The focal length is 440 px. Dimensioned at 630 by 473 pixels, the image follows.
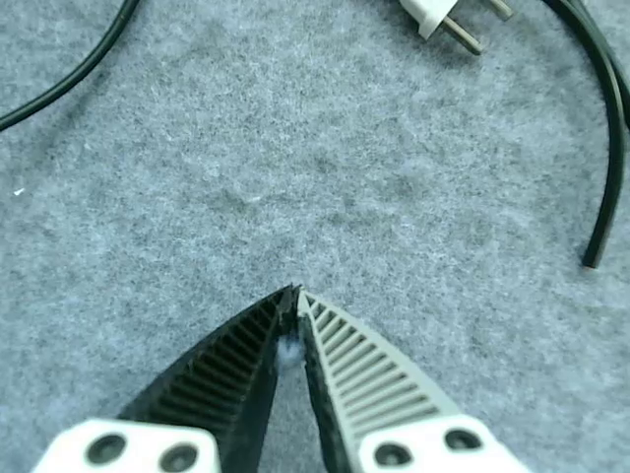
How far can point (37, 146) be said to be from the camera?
149 mm

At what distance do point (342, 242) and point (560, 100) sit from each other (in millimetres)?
87

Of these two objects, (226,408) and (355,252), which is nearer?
(226,408)

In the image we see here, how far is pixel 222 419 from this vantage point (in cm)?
8.4

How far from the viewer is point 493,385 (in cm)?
14.4

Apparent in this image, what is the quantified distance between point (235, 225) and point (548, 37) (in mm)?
122

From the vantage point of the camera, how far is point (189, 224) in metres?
0.147

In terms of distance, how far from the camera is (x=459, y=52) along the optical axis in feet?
0.493

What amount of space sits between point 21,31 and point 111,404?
0.425ft

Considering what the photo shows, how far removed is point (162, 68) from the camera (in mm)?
151

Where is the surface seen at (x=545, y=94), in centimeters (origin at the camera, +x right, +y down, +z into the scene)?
(7.7, -4.8, 14.9)

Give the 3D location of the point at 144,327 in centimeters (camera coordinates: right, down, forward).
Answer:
(-5.5, 2.9, 14.4)

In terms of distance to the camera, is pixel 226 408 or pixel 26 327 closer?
pixel 226 408

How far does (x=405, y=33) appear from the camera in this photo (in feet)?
0.495

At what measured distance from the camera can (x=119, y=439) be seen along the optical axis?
0.239 feet

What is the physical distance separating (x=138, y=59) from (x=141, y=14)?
1.6 centimetres

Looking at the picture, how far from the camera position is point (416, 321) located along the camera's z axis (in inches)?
5.73

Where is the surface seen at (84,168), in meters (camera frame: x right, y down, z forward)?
(-0.077, -0.023, 0.149)

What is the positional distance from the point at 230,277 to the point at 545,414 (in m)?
0.111

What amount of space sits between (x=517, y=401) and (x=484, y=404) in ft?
0.035

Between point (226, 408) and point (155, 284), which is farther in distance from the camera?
point (155, 284)
